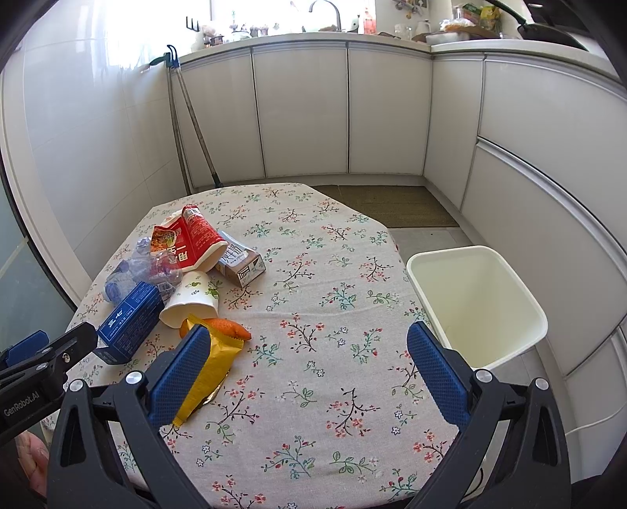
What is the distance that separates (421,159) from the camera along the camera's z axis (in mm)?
1052

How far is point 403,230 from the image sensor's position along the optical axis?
34.76 inches

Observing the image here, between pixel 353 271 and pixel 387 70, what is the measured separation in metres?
0.973

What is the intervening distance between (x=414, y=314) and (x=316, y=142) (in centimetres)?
94.6

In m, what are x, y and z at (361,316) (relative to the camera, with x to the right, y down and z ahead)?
(0.067, 0.074, 0.298)

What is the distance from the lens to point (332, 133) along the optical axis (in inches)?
38.63

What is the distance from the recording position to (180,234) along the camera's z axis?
0.343m

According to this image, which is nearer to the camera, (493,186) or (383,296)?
(383,296)

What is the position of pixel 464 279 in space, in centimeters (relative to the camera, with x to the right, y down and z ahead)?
(31.2, 4.1, 41.1)

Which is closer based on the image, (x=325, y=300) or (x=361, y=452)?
(x=361, y=452)

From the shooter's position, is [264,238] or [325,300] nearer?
[325,300]

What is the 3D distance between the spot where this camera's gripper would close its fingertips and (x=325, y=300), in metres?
0.193

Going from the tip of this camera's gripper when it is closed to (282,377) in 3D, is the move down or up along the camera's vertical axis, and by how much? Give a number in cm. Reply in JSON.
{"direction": "down", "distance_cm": 9.3}

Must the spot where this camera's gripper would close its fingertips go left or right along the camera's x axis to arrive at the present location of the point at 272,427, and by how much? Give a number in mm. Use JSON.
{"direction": "left", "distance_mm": 37}

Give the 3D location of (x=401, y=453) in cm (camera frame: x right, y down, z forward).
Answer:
(9.0, 18.8, 16.3)

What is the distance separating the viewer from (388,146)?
1017mm

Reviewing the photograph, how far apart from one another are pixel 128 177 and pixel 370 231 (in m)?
0.787

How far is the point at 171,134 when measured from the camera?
84.7cm

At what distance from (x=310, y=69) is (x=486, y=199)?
85.2 cm

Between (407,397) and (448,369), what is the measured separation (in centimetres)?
18.6

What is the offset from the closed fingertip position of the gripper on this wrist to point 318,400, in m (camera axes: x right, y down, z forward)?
(0.009, 0.110, 0.089)

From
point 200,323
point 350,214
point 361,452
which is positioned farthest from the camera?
point 350,214

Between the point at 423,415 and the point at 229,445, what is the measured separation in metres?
0.200

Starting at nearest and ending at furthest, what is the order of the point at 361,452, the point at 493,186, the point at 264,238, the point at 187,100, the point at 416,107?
the point at 361,452 → the point at 264,238 → the point at 493,186 → the point at 187,100 → the point at 416,107

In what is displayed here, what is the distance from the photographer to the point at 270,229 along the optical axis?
17.83 inches

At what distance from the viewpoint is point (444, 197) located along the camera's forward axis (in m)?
0.989

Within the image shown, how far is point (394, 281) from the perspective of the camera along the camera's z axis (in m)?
0.335
